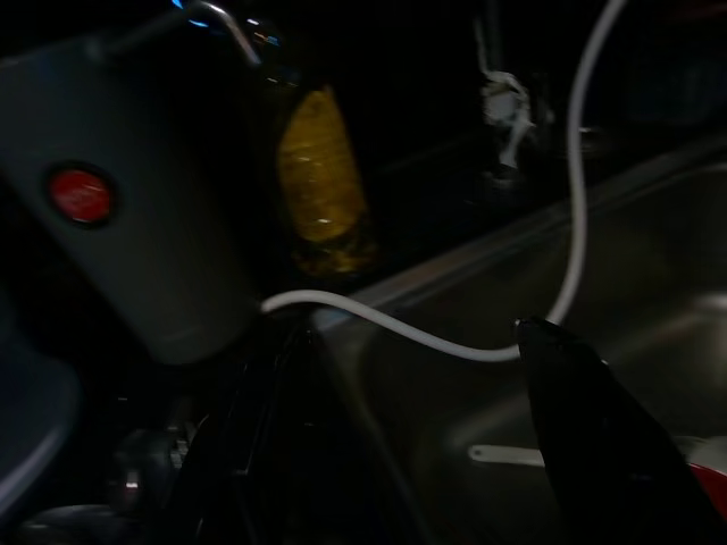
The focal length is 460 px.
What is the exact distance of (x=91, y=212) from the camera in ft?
0.95

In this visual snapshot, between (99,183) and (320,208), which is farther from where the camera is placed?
(320,208)

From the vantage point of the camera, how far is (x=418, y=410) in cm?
41.9

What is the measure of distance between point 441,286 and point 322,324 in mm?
112

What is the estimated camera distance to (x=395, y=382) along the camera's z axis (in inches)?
15.47

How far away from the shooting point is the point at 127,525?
24.2 centimetres

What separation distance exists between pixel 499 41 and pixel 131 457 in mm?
426

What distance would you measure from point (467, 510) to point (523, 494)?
0.175ft

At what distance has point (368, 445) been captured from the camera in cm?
29.6

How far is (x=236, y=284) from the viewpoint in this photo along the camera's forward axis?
370 mm

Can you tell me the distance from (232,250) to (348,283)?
106 millimetres

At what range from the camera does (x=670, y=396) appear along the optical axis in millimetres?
455

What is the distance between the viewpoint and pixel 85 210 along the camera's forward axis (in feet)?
0.95

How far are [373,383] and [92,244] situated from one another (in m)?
0.22

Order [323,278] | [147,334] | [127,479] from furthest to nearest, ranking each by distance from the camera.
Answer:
[323,278] > [147,334] > [127,479]

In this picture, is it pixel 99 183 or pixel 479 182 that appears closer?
pixel 99 183

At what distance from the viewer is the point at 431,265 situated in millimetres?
424

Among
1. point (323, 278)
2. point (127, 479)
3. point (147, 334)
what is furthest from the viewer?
point (323, 278)

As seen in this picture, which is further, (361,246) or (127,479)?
(361,246)

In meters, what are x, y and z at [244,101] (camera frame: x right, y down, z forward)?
(-0.094, -0.129, 0.351)

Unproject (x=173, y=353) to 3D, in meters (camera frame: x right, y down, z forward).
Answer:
(-0.151, 0.064, 0.358)

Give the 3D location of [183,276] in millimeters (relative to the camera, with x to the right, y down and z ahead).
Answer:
(-133, 4, 333)

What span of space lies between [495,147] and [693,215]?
221 mm
